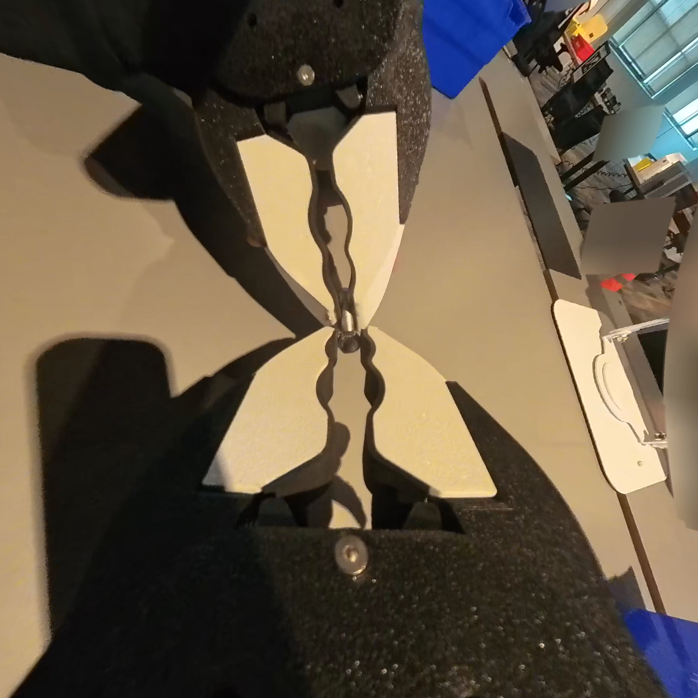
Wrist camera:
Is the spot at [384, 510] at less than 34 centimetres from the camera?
Yes.
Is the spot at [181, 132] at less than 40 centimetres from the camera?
Yes.
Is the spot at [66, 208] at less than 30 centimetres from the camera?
Yes.
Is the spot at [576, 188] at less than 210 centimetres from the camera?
No.
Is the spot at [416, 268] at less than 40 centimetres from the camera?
Yes.
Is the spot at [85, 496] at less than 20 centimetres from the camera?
Yes.
